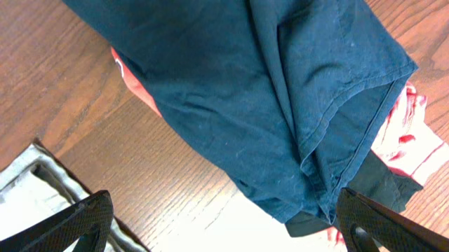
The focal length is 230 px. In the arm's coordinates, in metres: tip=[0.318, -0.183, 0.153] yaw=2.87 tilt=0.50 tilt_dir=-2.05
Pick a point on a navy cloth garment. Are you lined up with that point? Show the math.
Navy cloth garment: pixel (273, 76)
Where the gripper would land: (207, 164)
Offset right in the image ≈ 0.060 m
Offset up in the image ≈ 0.088 m
Image right, in the arm's axes = (cos(yaw), sin(yaw)) = (cos(2.87), sin(2.87)) = (-0.963, 0.268)
Image up, in the arm's axes = (-sin(yaw), cos(yaw)) = (-0.268, -0.963)
Move = offset right * image right + offset up * image up = 0.060 * (-0.963, 0.268) + 0.088 * (-0.268, -0.963) = (-0.081, -0.069) m
New position = tip + move = (0.318, -0.183) + (-0.081, -0.069) = (0.237, -0.252) m
Distance to move = sqrt((-0.081)^2 + (-0.069)^2) = 0.106 m
Lined up (within 0.02 m)? 0.106 >= 0.02, so no
